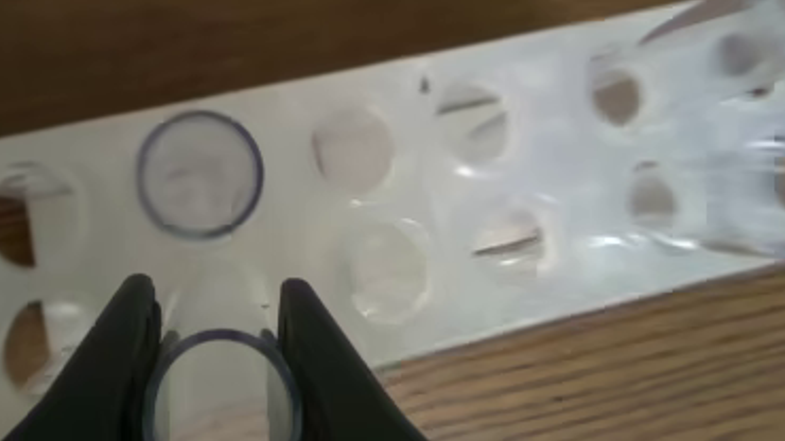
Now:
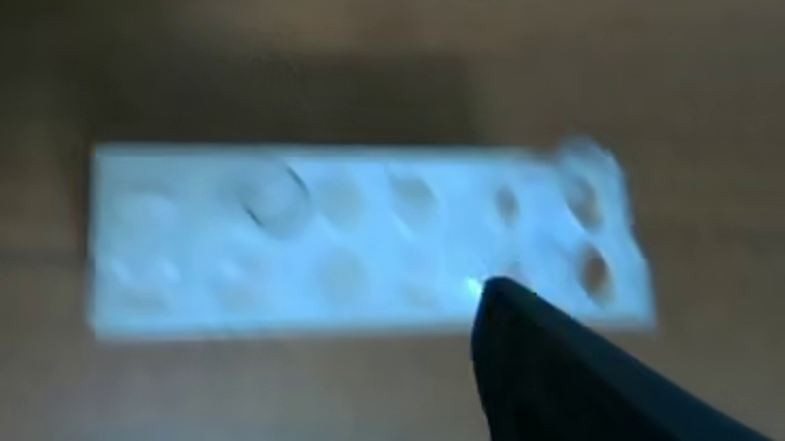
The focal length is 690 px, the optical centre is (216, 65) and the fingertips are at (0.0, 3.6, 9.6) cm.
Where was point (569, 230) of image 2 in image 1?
[737, 118]
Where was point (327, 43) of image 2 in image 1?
out of view
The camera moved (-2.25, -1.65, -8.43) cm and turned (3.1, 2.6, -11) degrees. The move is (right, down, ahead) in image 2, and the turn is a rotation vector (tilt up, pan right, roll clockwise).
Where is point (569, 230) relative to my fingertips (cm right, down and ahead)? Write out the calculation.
Same point in image 1: (737, 118)
Lens distortion: small
Corrected for the turn = (737, 118) rotated by (-3.1, -2.6, 11) degrees = (672, 247)
Parallax in x = 672 - 569 = 103 px
Pixels from centre = 672 - 216 = 456 px
Depth = (focal length * move right - pixels from centre * move ahead) / parallax = (690 * (-2.25) - 456 * (-8.43)) / 103 = (-1552.5 - (-3844.08)) / 103 = 2291.58 / 103 = 22.2 cm
Right of the camera = (x - centre x) * depth / focal length = (569 - 216) * 22.2 / 690 = 11.4 cm
Down from the camera = (y - centre y) * depth / focal length = (230 - 65) * 22.2 / 690 = 5.3 cm
From the fingertips = (right, down, depth) - fingertips = (11.4, 5.3, 22.2) - (0.0, 3.6, 9.6) = (11.4, 1.7, 12.6) cm
Between the fingers? no
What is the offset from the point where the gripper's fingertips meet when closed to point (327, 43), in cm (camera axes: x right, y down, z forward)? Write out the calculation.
Same point in image 1: out of view, so can't triangulate
Depth ≈ 32.5 cm
Right of the camera = (x - centre x) * depth / focal length = (327 - 216) * 32.5 / 690 = 5.2 cm
Down from the camera = (y - centre y) * depth / focal length = (43 - 65) * 32.5 / 690 = -1.0 cm
From the fingertips = (right, down, depth) - fingertips = (5.2, -1.0, 32.5) - (0.0, 3.6, 9.6) = (5.2, -4.6, 22.9) cm
Between the fingers? no
